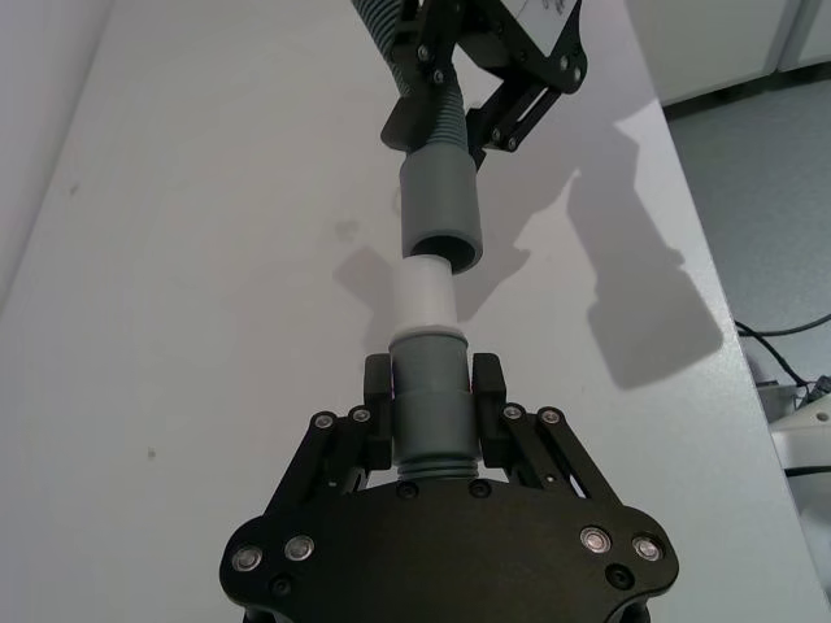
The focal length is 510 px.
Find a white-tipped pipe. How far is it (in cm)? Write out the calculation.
Pixel: (422, 279)
Edges: (394, 299), (453, 292)
Size in the image = sqrt((453 - 394)**2 + (299 - 292)**2) = 59 px
True size ~ 2.1 cm
Depth = focal length * true size / size in the image = 510 * 2.1 / 59 = 18.2 cm
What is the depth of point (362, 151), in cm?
37.3
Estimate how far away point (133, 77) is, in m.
0.493
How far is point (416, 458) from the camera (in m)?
0.154
